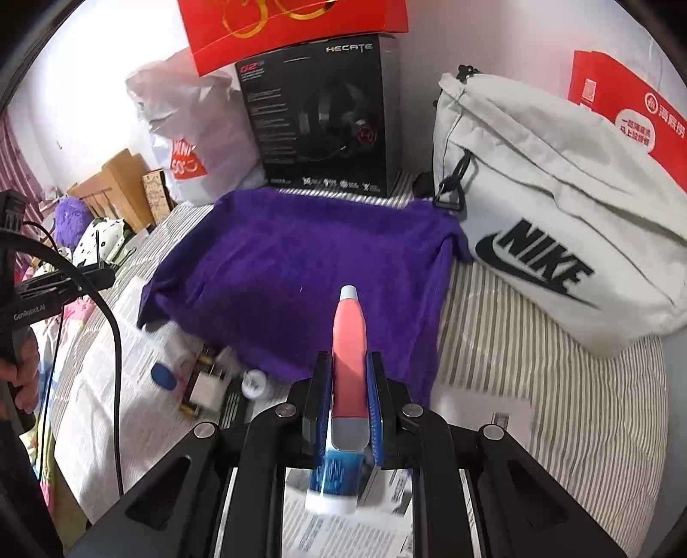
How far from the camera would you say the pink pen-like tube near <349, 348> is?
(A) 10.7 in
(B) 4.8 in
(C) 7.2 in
(B) 4.8 in
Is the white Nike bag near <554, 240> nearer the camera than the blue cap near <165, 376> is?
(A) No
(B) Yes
(B) Yes
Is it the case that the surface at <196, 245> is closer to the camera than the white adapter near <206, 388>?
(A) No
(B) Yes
(A) No
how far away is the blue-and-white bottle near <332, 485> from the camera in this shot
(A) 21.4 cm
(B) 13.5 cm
(B) 13.5 cm
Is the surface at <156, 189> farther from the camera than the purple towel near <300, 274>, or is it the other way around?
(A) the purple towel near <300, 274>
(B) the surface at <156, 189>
(B) the surface at <156, 189>
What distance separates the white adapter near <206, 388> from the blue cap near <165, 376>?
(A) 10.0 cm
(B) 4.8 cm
(B) 4.8 cm
